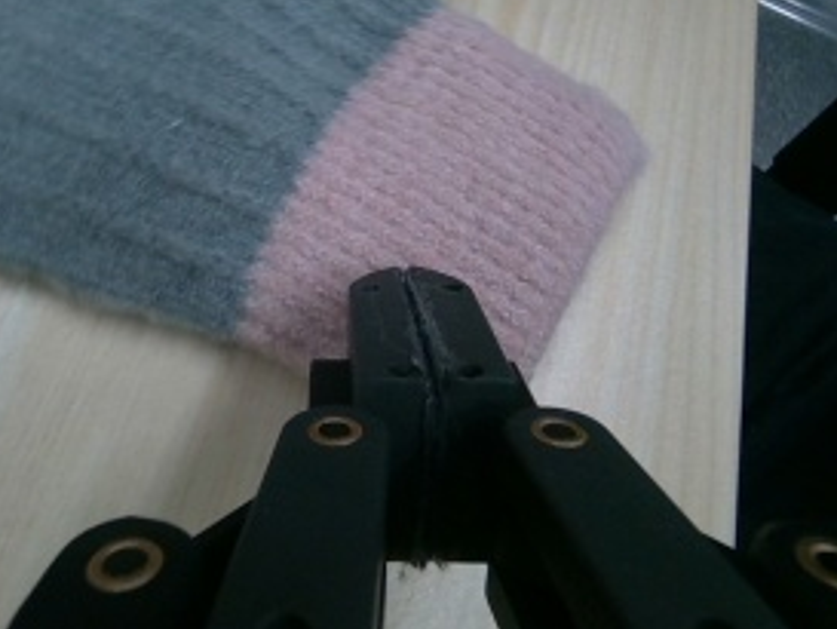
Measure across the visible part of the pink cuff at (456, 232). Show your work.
Real span ≈ 6.0 cm
Edge pixels: (313, 157), (571, 292)
Apparent span = √((571 − 313)² + (292 − 157)²) = 291 px
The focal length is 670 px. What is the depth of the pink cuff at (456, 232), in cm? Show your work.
Distance from the camera = focal length × real span / apparent span = 670 × 6.0 / 291 = 13.8 cm
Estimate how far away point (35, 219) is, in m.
0.118
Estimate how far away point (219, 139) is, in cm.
13.1
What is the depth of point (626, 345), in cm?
13.7
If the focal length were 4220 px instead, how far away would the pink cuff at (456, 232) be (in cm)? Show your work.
Distance from the camera = focal length × real span / apparent span = 4220 × 6.0 / 291 = 87.0 cm
